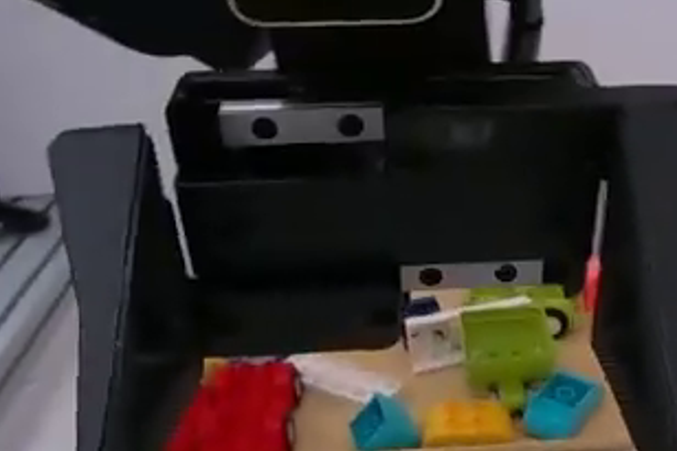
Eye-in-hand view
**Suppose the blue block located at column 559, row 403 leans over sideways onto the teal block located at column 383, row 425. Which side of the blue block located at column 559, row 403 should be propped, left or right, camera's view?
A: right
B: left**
B

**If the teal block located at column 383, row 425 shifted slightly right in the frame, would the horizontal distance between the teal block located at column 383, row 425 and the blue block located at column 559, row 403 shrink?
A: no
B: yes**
B

